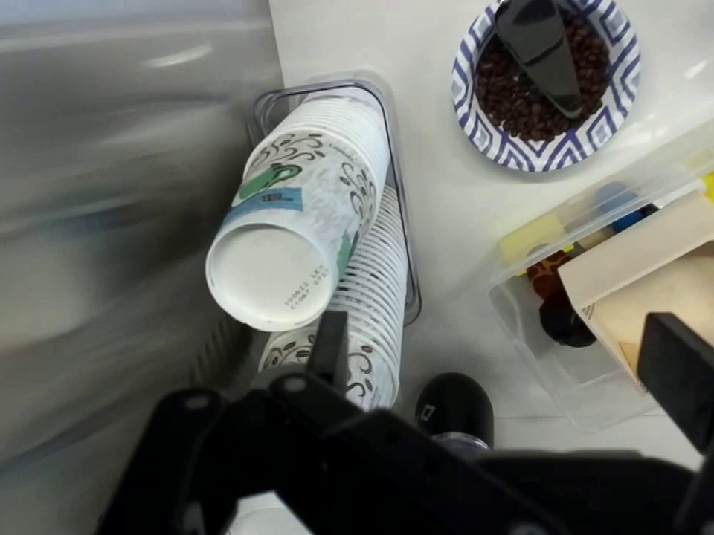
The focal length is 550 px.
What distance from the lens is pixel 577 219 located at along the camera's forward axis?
0.492 metres

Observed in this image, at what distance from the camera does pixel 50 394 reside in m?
0.265

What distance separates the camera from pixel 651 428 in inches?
24.52

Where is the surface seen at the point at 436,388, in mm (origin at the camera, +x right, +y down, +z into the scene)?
(89, 136, 604)

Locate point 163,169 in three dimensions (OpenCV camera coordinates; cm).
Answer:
(-11.5, -5.9, 33.4)

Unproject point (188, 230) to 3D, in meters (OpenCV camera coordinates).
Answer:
(-0.108, -0.024, 0.358)

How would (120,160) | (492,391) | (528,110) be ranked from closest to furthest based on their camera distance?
(120,160), (528,110), (492,391)

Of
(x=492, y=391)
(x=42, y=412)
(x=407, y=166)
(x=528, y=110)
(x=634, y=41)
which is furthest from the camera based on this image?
(x=492, y=391)

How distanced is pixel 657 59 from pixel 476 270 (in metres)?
0.251

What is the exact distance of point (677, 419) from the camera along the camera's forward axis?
0.135 m

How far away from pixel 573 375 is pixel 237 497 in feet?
1.671

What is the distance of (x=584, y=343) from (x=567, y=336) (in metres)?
0.018

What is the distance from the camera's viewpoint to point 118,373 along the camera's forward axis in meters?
0.306

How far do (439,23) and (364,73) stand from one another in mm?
77

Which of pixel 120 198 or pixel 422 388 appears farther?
pixel 422 388

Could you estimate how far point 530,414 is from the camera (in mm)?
649

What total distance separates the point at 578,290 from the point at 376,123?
22.0cm

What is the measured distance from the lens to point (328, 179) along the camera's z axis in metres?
0.292

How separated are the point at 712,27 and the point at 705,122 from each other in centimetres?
7.9

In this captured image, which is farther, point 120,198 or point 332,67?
point 332,67

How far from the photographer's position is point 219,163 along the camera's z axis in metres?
0.391

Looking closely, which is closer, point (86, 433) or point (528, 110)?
point (86, 433)

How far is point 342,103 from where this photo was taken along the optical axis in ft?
1.261
